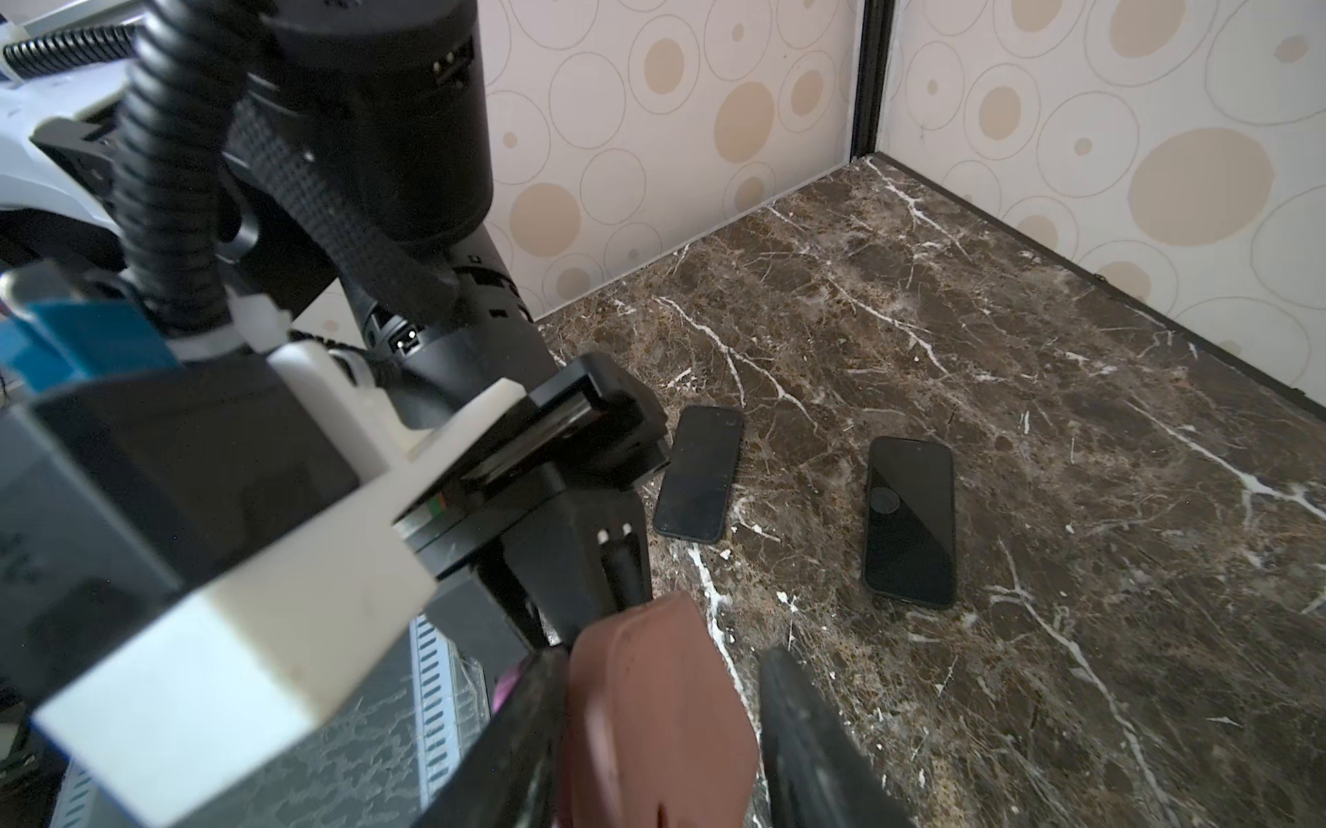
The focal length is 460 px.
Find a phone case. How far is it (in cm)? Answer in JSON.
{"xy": [646, 703], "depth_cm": 9.7}
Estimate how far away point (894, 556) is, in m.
0.41
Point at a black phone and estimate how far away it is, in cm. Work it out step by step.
Pixel: (699, 474)
Edges: (685, 540), (713, 406)
Size in the image = √((713 - 685)² + (540 - 406)²) = 137 px
True size ≈ 14.8 cm
Distance = focal length × true size / size in the image = 460 × 14.8 / 137 = 49.7 cm
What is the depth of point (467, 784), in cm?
6.1
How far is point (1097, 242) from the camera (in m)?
0.55
